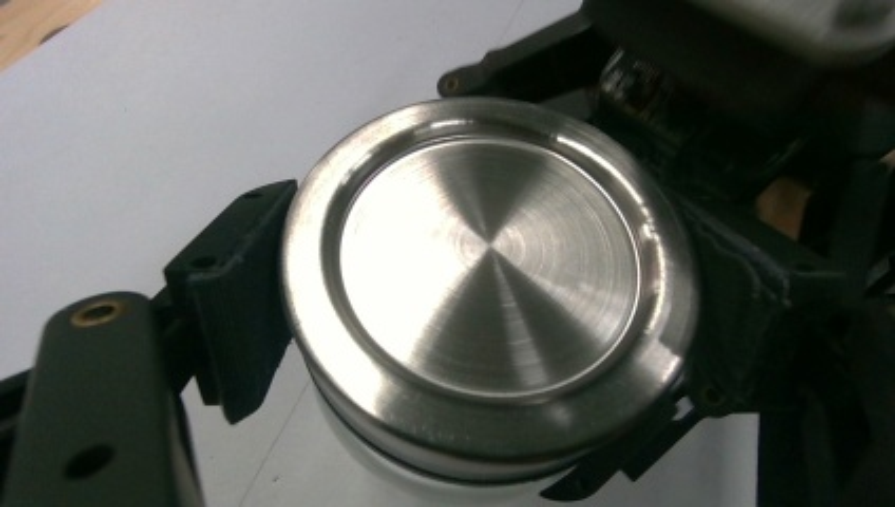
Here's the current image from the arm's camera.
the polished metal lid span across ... 6.8 cm
